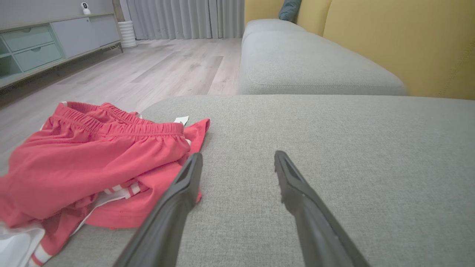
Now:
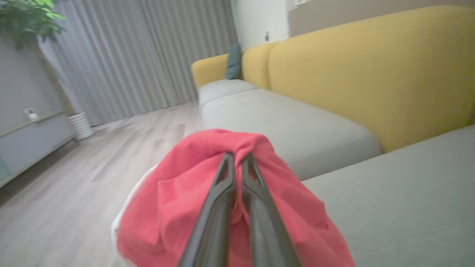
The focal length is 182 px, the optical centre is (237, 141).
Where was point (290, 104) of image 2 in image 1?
[334, 46]
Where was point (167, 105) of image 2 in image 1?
[210, 36]
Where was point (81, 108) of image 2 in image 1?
[130, 17]
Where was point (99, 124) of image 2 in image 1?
[143, 39]
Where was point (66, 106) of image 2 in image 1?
[117, 10]
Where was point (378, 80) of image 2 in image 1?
[433, 32]
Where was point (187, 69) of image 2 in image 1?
[240, 1]
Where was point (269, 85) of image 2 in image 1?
[322, 32]
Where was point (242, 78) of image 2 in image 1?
[296, 22]
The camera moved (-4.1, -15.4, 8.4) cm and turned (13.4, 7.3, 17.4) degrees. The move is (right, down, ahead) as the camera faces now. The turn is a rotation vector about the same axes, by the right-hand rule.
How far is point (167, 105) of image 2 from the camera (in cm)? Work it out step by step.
Same point in image 1: (210, 36)
Lens distortion: small
With the camera's turn undone = (210, 36) rotated by (-13.4, -7.3, -17.4) degrees = (167, 99)
Disparity in y = 99 - 105 = -6 px, too small to triangulate
Estimated depth ≈ 348.5 cm
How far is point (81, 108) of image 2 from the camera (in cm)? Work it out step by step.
Same point in image 1: (130, 17)
Lens distortion: too large to triangulate
Estimated depth ≈ 316.1 cm
